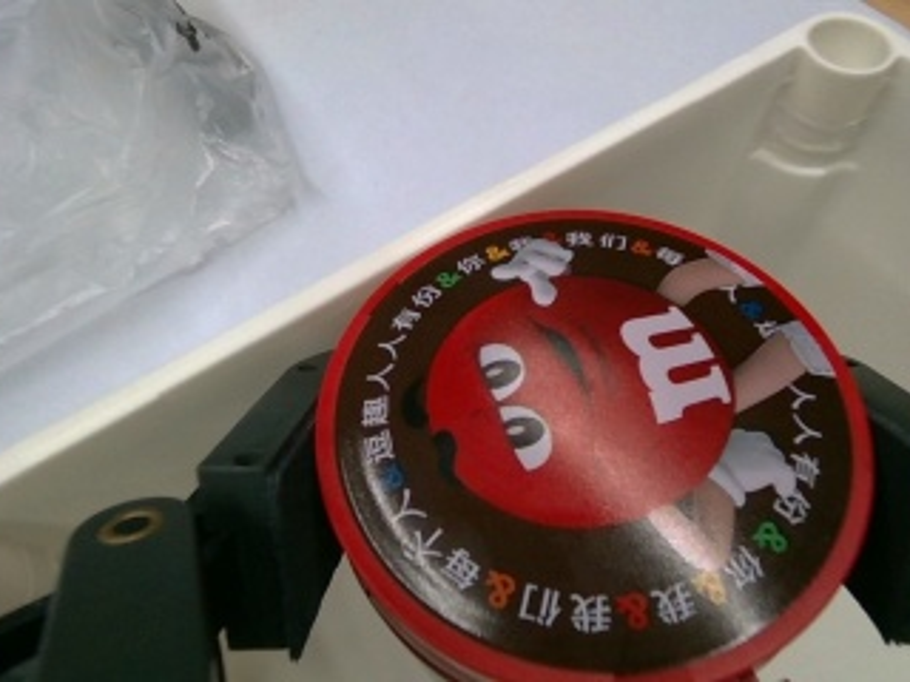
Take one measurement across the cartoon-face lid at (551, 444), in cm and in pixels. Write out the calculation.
Real span ≈ 5.5 cm
Edge pixels: (317, 444), (865, 444)
Span in pixels = 865 − 317 = 548 px
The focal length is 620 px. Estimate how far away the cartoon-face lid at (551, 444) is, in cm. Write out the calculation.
Depth = focal length × real span ÷ span in pixels = 620 × 5.5 ÷ 548 = 6.2 cm
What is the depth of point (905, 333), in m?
0.145
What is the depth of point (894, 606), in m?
0.066
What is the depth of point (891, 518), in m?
0.066
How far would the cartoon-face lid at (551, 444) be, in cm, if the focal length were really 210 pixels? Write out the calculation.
Depth = focal length × real span ÷ span in pixels = 210 × 5.5 ÷ 548 = 2.1 cm
